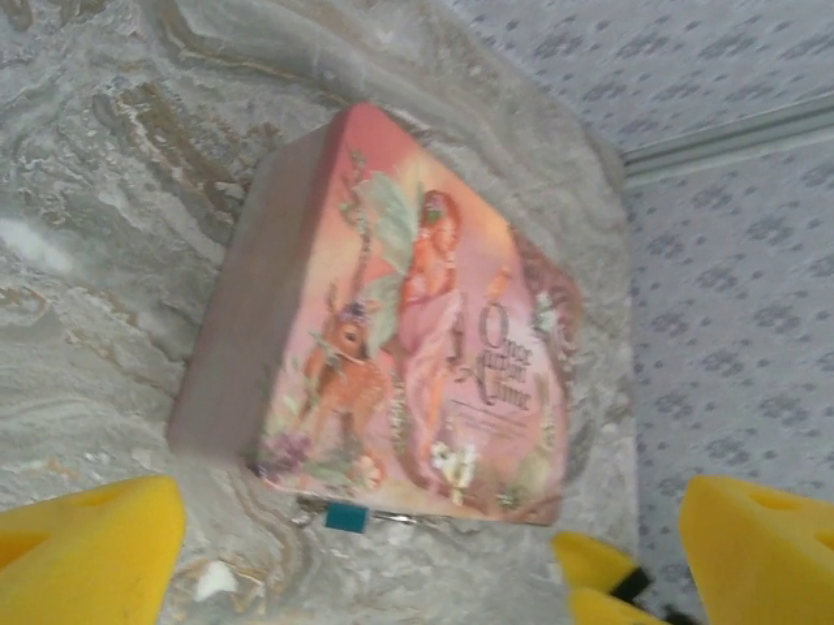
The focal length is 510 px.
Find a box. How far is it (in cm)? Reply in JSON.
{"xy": [386, 344], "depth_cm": 23.6}
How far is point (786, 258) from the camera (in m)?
0.63
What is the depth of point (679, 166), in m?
0.72
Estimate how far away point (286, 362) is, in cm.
19.7
